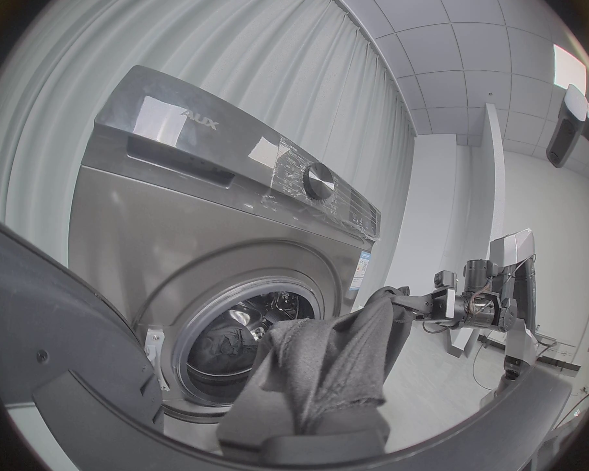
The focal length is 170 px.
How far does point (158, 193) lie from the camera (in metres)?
0.150

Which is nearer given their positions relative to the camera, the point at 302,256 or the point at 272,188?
the point at 272,188

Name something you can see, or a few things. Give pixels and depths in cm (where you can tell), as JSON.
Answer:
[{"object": "clothes", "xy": [224, 349], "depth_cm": 43.3}, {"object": "garment", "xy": [331, 359]}]

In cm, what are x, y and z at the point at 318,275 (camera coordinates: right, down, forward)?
(5.1, 8.7, 35.7)

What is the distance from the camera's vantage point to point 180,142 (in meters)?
0.143

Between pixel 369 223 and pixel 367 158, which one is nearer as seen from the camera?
pixel 369 223

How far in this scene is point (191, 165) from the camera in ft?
0.544

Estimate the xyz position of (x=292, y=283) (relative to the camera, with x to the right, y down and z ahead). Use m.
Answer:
(-0.004, 0.088, 0.305)

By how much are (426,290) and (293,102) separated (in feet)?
8.484

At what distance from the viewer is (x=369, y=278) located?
1.852 m

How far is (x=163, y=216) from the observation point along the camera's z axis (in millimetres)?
159

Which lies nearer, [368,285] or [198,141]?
[198,141]

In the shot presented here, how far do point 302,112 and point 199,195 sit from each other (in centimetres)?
95.6

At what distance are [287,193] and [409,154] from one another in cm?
284.9

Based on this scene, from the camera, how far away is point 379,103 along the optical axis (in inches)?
54.39

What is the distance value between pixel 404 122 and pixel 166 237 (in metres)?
2.955

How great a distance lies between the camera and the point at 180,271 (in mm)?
185

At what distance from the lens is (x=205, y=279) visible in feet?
0.690
